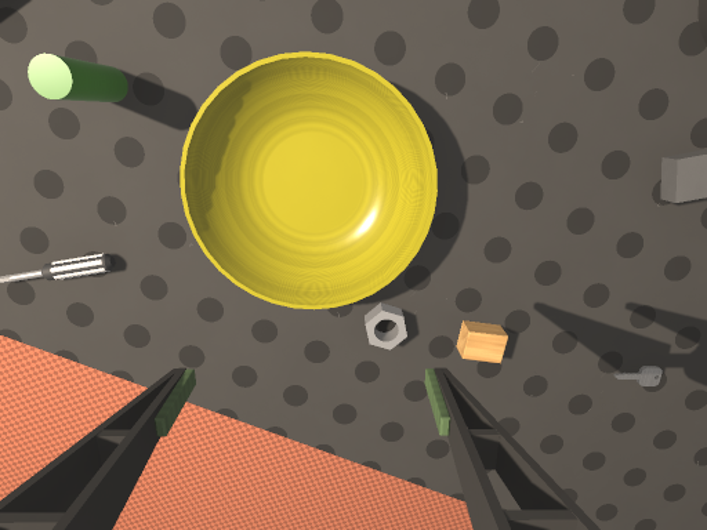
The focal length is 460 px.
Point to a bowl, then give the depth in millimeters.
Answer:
[308,180], 350 millimeters

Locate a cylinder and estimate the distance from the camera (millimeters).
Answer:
[76,79], 266 millimeters

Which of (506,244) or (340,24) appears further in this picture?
(506,244)

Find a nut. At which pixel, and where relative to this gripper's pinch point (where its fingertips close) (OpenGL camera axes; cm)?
[390,336], offset (4.3, -3.1, -26.6)

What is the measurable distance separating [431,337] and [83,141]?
31.7 cm

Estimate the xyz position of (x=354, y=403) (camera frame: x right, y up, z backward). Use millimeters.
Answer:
(1, -127, -419)

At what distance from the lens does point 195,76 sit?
0.329 meters

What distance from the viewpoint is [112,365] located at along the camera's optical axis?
401mm

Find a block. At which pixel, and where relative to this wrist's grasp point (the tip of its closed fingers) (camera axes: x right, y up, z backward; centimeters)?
(482,341), offset (11.8, -3.4, -25.4)

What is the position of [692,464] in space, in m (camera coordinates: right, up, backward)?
(0.334, -0.197, -0.450)

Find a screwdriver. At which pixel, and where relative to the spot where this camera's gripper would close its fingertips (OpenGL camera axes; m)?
(68,268), offset (-0.212, 0.027, -0.235)

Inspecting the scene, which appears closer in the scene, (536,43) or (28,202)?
(536,43)

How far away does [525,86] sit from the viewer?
336mm

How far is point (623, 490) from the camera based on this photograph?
1.504 ft

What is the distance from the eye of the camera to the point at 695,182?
34.4 centimetres

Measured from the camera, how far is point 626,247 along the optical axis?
0.377 metres

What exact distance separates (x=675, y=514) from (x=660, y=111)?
40.6 centimetres

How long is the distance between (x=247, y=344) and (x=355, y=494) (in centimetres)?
143.4

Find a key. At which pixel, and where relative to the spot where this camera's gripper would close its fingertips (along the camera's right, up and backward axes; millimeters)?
(644, 376), offset (274, -71, -290)

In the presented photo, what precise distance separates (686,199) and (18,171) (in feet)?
1.671

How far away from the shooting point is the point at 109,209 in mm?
358

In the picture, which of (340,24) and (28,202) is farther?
(28,202)

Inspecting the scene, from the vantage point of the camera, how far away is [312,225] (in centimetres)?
36.1
